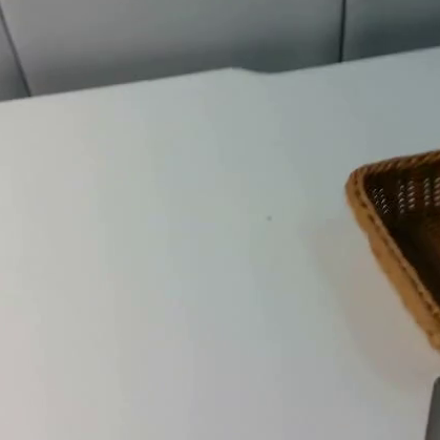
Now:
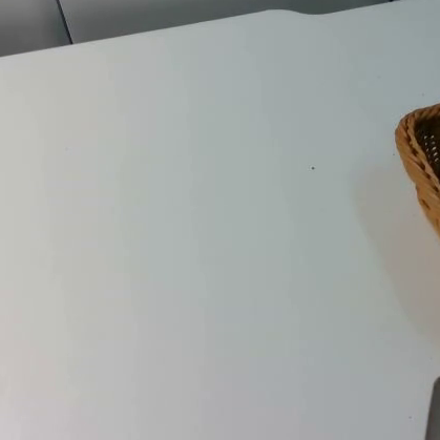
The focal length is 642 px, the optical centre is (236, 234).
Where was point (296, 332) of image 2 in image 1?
[254, 381]
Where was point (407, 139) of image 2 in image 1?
[357, 193]
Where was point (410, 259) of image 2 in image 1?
[363, 308]
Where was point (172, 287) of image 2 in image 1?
[130, 338]
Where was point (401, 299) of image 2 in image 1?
[356, 347]
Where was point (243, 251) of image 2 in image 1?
[201, 301]
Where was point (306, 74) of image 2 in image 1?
[261, 128]
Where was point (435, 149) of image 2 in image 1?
[384, 202]
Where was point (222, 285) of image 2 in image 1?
[180, 335]
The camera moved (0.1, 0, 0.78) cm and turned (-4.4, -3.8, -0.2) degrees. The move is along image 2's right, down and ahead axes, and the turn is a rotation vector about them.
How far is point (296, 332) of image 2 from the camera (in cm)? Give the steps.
Match in image 1: (254, 381)
Lens distortion: small
With the camera's turn undone = (254, 381) rotated by (4.4, 3.8, 0.2) degrees = (296, 331)
Shift in y = 331 - 332 = -1 px, too small to triangulate
Depth ≈ 45.9 cm
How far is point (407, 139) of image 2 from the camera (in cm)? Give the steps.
Match in image 1: (357, 193)
Lens distortion: small
With the camera's turn undone = (357, 193) rotated by (4.4, 3.8, 0.2) degrees = (403, 143)
Shift in x = 403 - 407 = -4 px, too small to triangulate
Depth ≈ 49.0 cm
